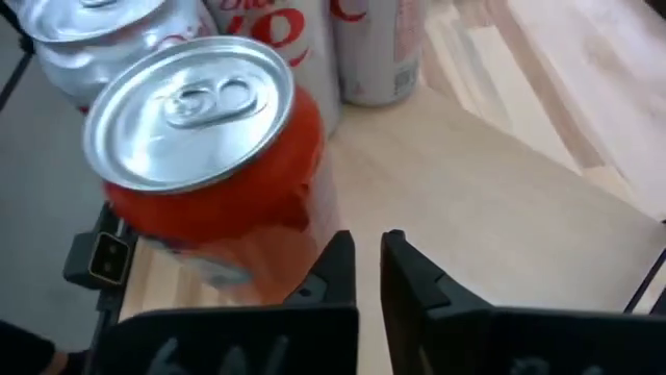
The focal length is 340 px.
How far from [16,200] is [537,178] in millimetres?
2145

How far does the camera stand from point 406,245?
92 mm

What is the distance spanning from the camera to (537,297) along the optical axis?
160mm

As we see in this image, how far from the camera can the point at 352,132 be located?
233 millimetres

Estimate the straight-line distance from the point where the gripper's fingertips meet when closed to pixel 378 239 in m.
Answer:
0.080

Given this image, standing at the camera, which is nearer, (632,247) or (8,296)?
(632,247)

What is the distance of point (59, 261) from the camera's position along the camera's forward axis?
1.382 metres

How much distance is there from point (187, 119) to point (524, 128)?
1.350 ft

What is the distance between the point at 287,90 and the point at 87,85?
0.076 metres

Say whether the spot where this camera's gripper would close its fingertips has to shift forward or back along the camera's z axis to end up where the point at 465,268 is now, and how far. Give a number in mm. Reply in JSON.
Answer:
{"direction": "forward", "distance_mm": 63}

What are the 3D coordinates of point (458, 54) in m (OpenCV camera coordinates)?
(0.176, -0.195, 0.483)

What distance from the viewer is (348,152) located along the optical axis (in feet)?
0.735

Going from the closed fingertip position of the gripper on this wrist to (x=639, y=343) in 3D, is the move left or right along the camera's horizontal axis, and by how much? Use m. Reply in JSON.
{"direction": "right", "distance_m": 0.021}

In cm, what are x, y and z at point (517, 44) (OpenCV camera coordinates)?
(26.2, -21.0, 48.1)

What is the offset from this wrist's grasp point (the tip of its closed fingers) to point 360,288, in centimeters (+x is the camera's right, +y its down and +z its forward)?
(0.2, 3.2, 6.3)

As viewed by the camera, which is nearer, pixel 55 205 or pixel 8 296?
pixel 8 296

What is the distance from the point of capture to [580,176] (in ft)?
0.648

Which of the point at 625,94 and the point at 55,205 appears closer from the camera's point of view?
the point at 625,94

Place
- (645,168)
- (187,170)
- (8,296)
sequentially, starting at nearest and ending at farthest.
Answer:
(187,170) → (645,168) → (8,296)

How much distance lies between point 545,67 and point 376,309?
44.8 centimetres

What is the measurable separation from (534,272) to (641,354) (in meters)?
0.150

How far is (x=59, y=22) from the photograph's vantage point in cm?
11.3

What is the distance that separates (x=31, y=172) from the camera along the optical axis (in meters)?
1.666

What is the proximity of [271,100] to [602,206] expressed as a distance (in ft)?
0.629

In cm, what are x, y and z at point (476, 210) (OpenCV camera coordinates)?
(7.9, 1.2, 19.1)

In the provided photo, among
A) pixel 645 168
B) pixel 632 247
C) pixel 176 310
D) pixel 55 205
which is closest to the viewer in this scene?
pixel 176 310

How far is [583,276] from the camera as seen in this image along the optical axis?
0.536 ft
